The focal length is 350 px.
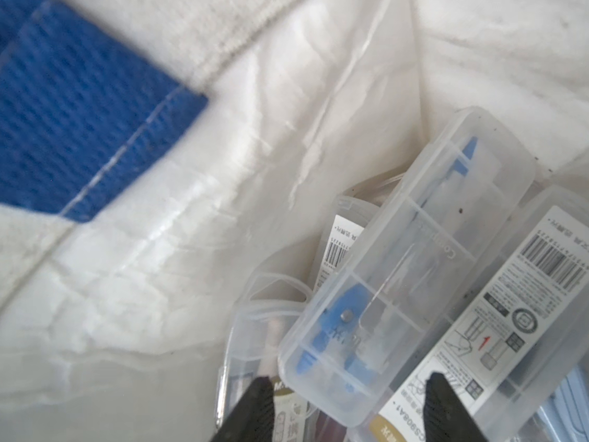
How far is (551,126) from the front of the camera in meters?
0.107

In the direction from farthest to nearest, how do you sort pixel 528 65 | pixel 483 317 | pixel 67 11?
pixel 483 317
pixel 528 65
pixel 67 11

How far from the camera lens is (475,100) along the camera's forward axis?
11.9 centimetres

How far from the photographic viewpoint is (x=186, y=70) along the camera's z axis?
2.93 inches

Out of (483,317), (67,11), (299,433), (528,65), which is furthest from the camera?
(299,433)

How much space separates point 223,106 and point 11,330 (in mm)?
69

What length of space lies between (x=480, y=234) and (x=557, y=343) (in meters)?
0.045

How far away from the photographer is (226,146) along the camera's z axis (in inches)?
3.65

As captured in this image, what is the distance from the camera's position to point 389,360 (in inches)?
5.39

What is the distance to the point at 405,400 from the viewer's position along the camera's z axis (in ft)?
0.436

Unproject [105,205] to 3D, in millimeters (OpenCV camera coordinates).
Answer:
(-42, -4, 87)

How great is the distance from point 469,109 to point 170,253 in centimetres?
11.5

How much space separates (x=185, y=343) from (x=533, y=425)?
138 millimetres

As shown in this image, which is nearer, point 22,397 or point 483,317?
point 22,397

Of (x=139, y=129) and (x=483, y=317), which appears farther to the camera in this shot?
(x=483, y=317)

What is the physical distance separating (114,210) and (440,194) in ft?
0.362

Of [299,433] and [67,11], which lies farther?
[299,433]

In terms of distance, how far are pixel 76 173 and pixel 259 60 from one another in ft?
0.144

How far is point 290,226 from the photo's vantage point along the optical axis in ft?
0.496

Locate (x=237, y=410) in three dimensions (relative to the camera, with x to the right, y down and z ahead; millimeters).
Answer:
(-13, 42, 89)

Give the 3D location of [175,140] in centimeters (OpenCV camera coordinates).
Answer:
(-2.6, -1.7, 8.3)

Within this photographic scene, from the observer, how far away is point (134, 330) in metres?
0.119

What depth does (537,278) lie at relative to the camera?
0.121 metres
